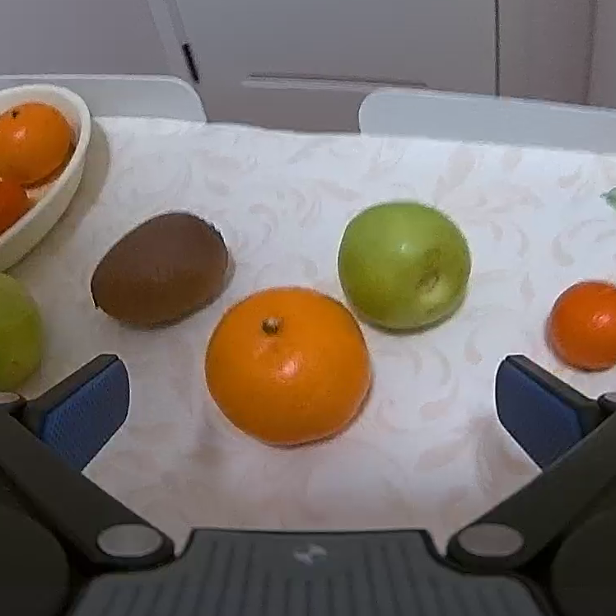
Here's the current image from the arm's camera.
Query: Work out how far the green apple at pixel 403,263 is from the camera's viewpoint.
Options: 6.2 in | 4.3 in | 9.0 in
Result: 9.0 in
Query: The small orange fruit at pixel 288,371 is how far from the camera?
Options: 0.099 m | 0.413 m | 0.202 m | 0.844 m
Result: 0.202 m
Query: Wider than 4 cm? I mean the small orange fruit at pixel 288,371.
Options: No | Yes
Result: Yes
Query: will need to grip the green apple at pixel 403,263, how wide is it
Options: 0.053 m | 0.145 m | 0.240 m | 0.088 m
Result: 0.053 m
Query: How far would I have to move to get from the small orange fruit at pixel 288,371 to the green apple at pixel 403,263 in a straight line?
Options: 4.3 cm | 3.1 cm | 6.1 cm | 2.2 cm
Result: 6.1 cm
